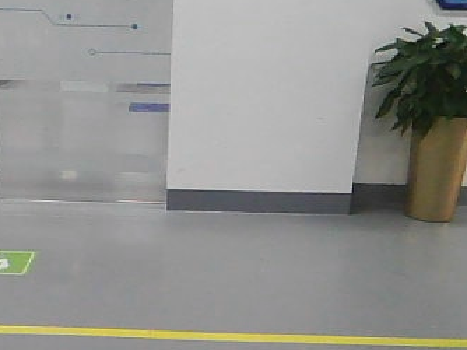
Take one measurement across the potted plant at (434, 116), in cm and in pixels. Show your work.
Actual size: about 92.4 cm
Opposite edges: (410, 216), (458, 25)
Size in the image = sqrt((458 - 410)^2 + (216 - 25)^2) = 197 px
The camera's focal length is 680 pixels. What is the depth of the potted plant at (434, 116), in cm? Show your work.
Depth = focal length * actual size / size in the image = 680 * 92.4 / 197 = 318.9 cm
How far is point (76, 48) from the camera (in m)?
3.374
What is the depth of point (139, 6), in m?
3.310
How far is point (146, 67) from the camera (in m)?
3.394
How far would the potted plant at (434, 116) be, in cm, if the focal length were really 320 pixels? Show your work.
Depth = focal length * actual size / size in the image = 320 * 92.4 / 197 = 150.1 cm
